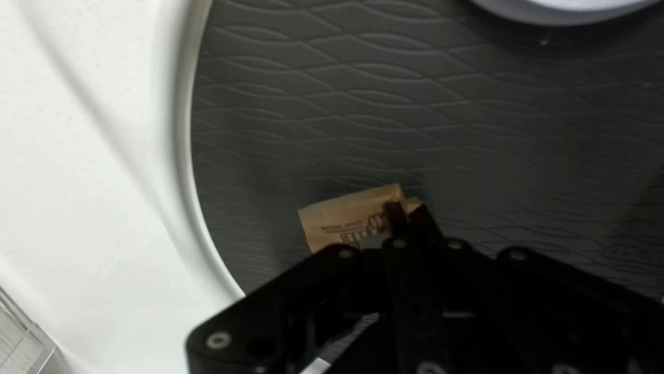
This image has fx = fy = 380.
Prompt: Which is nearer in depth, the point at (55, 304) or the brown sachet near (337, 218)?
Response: The brown sachet near (337, 218)

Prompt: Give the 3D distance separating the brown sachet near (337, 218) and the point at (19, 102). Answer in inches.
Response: 6.1 inches

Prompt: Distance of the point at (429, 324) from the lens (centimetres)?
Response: 8.2 centimetres

